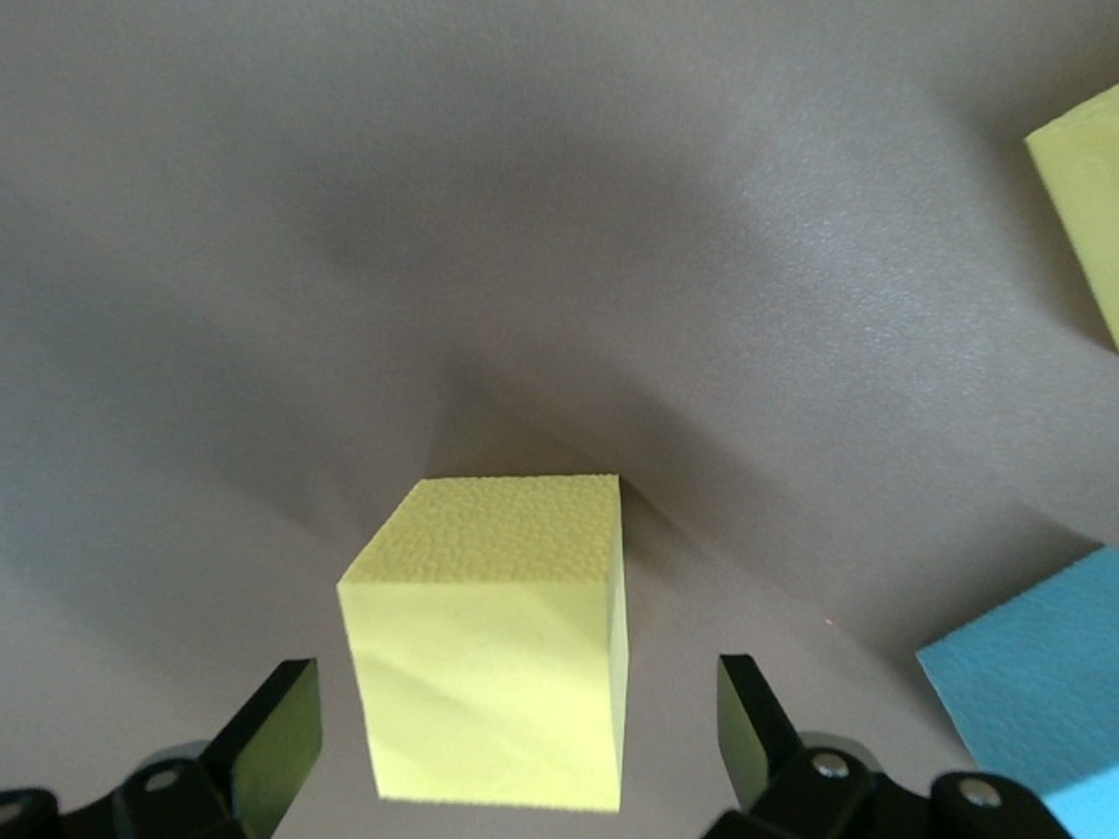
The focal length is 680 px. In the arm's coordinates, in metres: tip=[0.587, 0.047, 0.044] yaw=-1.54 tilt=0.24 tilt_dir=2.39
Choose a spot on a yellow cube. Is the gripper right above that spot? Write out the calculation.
Yellow cube: pixel (492, 612)
Going straight down, the gripper lands at: (519, 668)
Gap right in the image ≈ -0.003 m
Gap up in the image ≈ 0.022 m
Image right, in the arm's axes = (cos(yaw), sin(yaw)) = (cos(-1.54), sin(-1.54)) = (0.031, -1.000)
Image up, in the arm's axes = (-sin(yaw), cos(yaw)) = (1.000, 0.031)
Move = gap right × image right + gap up × image up = -0.003 × (0.031, -1.000) + 0.022 × (1.000, 0.031) = (0.022, 0.004) m
Target = tip + move = (0.587, 0.047) + (0.022, 0.004) = (0.609, 0.051) m
Distance to move = √(0.022² + 0.004²) = 0.022 m
Lined up (within 0.02 m)? 0.022 ≥ 0.02, so no
